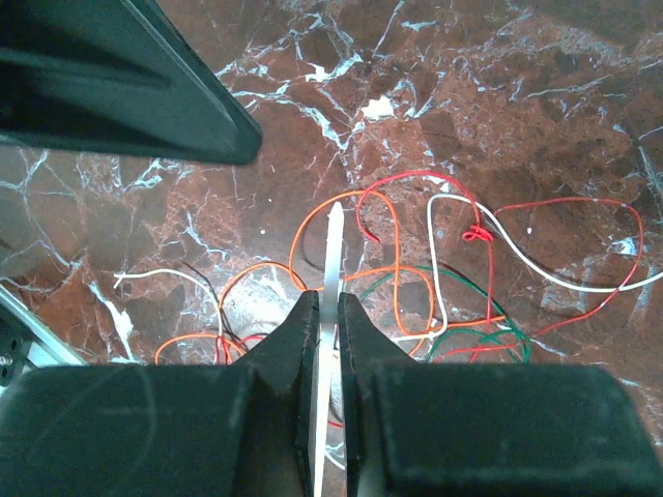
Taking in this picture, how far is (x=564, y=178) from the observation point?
0.782 ft

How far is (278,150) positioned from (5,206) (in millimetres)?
318

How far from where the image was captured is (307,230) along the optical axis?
0.298 m

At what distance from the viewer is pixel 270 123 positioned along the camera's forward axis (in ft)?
0.994

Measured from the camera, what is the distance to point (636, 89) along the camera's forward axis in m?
0.223

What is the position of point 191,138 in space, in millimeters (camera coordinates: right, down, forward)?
(-47, -37, 133)

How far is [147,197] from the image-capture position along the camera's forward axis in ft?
1.143

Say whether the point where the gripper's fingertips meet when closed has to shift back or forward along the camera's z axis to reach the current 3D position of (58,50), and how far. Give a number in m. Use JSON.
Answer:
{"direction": "back", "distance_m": 0.034}

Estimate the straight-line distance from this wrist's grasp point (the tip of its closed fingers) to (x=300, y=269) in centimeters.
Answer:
15.4

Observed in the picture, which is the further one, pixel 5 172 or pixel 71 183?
pixel 5 172

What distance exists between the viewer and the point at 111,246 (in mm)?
367

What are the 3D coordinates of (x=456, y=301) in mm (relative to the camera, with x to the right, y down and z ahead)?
(80, 33, 264)

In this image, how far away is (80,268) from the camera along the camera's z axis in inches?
15.06

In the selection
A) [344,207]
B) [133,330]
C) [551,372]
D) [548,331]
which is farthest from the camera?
[133,330]

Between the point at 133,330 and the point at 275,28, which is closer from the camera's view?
the point at 275,28

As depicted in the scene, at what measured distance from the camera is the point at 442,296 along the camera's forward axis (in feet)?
0.876

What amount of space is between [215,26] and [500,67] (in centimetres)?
21.5

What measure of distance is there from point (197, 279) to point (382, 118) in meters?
0.194

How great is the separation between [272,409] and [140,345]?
1.208 ft

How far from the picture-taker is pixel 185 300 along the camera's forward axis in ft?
1.119

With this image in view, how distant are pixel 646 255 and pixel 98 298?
42.5 cm

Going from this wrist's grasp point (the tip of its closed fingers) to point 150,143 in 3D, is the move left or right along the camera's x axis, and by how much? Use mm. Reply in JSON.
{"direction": "left", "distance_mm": 54}

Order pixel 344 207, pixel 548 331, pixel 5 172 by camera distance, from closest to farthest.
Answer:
pixel 548 331
pixel 344 207
pixel 5 172

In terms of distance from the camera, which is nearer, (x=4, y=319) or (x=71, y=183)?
(x=71, y=183)

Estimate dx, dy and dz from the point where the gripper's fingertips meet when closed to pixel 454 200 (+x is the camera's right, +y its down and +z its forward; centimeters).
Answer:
(8.3, -5.1, 11.2)

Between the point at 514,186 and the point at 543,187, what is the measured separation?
0.016m

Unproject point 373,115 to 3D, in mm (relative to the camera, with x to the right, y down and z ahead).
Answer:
(27, -93, 276)
